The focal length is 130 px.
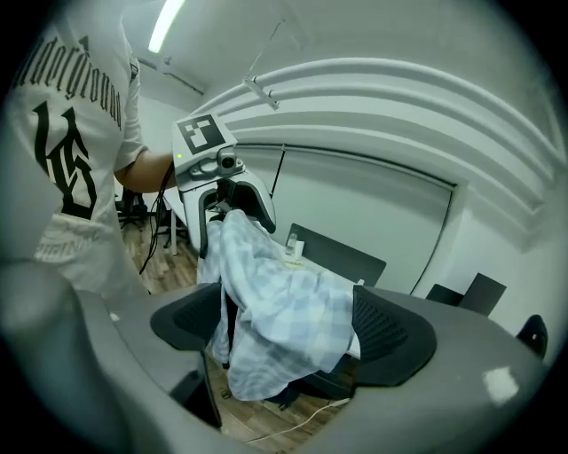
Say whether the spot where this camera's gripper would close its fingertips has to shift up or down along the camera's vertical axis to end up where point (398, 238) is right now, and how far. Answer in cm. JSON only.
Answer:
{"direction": "down", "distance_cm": 6.2}

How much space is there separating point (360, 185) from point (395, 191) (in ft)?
0.99

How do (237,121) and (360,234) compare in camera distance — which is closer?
(360,234)

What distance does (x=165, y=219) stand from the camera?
6.333ft

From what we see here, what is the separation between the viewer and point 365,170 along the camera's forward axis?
104.2 cm

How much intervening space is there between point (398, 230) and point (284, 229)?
1112 mm

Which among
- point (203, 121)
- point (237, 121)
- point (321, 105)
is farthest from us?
point (237, 121)

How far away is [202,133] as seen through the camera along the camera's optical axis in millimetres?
138

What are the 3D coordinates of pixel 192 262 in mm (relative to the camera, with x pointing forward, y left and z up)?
(1665, 1331, -541)

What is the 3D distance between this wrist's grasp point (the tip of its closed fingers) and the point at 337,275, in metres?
1.00

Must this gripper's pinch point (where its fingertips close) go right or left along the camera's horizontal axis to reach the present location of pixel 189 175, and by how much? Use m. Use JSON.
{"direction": "left", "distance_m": 0.119}

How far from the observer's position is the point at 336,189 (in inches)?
46.84

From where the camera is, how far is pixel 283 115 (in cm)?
111.8

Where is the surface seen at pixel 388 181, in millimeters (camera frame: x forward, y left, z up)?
(948, -876, 366)

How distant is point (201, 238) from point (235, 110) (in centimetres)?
170.9

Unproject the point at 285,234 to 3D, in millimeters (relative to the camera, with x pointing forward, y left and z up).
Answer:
(1501, -3, -114)

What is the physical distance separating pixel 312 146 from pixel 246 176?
132.2cm

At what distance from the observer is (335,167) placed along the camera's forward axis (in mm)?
1179

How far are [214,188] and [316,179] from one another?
4.133 ft

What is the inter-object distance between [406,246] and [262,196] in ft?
4.17

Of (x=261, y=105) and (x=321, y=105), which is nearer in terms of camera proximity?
(x=321, y=105)

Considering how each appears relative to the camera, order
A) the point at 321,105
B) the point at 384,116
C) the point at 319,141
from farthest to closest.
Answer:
the point at 319,141, the point at 321,105, the point at 384,116

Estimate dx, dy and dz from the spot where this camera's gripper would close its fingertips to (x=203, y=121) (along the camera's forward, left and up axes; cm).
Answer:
(2.9, 10.1, 18.9)

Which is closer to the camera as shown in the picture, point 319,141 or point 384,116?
point 384,116

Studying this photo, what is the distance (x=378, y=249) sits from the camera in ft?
3.32

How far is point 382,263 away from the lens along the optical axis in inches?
31.34

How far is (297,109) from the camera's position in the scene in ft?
3.31
